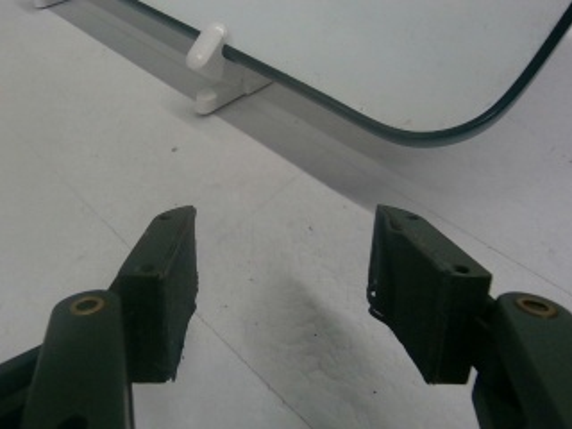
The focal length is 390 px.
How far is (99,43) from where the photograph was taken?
0.223 metres

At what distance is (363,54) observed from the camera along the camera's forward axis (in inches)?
5.75

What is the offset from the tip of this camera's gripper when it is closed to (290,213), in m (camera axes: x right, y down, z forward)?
(0.003, -0.007, 0.042)

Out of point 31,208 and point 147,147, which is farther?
point 147,147

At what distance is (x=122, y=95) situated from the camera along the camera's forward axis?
194mm

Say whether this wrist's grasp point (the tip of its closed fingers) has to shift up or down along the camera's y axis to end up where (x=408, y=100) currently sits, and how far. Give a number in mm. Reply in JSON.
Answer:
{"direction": "up", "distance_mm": 46}

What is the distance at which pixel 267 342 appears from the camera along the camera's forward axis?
122 millimetres

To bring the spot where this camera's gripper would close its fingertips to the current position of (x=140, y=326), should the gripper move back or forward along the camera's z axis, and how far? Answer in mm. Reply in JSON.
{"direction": "back", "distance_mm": 45}

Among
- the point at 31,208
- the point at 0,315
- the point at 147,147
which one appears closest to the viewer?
the point at 0,315

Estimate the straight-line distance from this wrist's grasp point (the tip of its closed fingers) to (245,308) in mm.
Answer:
32

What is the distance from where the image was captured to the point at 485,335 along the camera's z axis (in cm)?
7.1

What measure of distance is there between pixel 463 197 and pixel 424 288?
10.2cm

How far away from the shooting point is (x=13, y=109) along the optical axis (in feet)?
0.598

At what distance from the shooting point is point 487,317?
2.85 inches

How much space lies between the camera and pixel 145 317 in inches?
2.66

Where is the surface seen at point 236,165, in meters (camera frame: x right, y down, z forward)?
(-0.022, -0.021, 0.169)

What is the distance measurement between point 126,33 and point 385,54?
171 millimetres

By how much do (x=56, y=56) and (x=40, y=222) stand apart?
0.124m

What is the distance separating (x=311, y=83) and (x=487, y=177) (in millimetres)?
86

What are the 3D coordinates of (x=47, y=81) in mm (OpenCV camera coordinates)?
(-129, -72, 198)

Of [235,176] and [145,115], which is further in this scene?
[145,115]

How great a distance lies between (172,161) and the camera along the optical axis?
0.168 metres

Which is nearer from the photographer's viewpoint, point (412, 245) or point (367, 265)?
point (412, 245)

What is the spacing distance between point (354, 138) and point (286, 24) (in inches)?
2.31

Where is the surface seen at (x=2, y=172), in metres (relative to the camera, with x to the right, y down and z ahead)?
(-0.123, -0.018, 0.157)

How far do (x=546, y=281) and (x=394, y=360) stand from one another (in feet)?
0.214

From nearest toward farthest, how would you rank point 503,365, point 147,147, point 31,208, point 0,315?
point 503,365 < point 0,315 < point 31,208 < point 147,147
